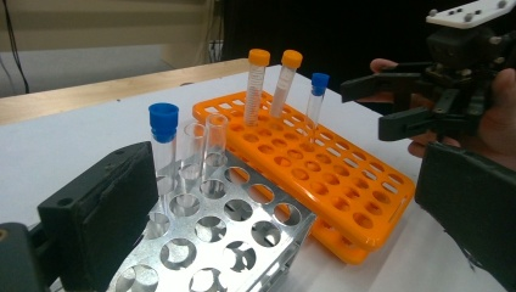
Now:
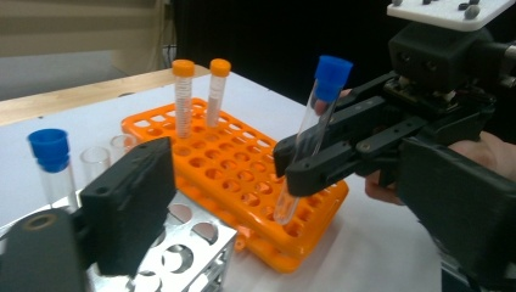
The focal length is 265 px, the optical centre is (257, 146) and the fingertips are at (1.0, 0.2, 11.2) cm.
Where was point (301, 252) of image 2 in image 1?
[372, 244]
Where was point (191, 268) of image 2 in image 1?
[278, 244]
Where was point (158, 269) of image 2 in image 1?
[250, 241]
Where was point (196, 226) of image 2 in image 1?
[277, 207]
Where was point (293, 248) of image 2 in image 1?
[365, 239]
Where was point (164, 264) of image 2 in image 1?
[253, 237]
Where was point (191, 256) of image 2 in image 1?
[277, 233]
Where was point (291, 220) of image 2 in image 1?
[361, 213]
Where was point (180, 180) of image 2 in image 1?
[251, 164]
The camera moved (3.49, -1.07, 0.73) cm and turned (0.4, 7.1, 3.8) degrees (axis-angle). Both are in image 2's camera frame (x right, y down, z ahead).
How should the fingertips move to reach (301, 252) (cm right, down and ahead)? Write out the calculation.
Match in image 1: (372, 244)
Lens distortion: small
Without the rotation = (372, 244) rotated by (-0.4, -7.1, -3.8) degrees = (341, 235)
Shift in x = 341 − 301 = 40 px
Pixels from centre = 341 − 257 = 84 px
Depth = (focal length × move right − pixels from centre × move ahead) ÷ shift = (265 × 3.49 − 84 × 0.73) ÷ 40 = (924.85 − 61.32) ÷ 40 = 863.53 ÷ 40 = 21.6 cm
Right of the camera = (x − centre x) × depth ÷ focal length = (301 − 257) × 21.6 ÷ 265 = 3.6 cm
Down from the camera = (y − centre y) × depth ÷ focal length = (252 − 146) × 21.6 ÷ 265 = 8.6 cm
From the fingertips = (right, down, depth) − fingertips = (3.6, 8.6, 21.6) − (1.0, 0.2, 11.2) = (2.6, 8.4, 10.4) cm
If I closed now, would that point be between the fingertips? no
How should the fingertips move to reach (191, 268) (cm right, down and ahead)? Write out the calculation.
Match in image 1: (278, 244)
Lens distortion: small
Without the rotation = (278, 244) rotated by (-0.4, -7.1, -3.8) degrees = (252, 245)
Shift in x = 252 − 191 = 61 px
Pixels from centre = 252 − 257 = -5 px
Depth = (focal length × move right − pixels from centre × move ahead) ÷ shift = (265 × 3.49 − (-5) × 0.73) ÷ 61 = (924.85 − (-3.65)) ÷ 61 = 928.5 ÷ 61 = 15.2 cm
Right of the camera = (x − centre x) × depth ÷ focal length = (191 − 257) × 15.2 ÷ 265 = -3.8 cm
Down from the camera = (y − centre y) × depth ÷ focal length = (268 − 146) × 15.2 ÷ 265 = 7.0 cm
From the fingertips = (right, down, depth) − fingertips = (-3.8, 7.0, 15.2) − (1.0, 0.2, 11.2) = (-4.8, 6.8, 4.0) cm
If I closed now, would that point be between the fingertips? no
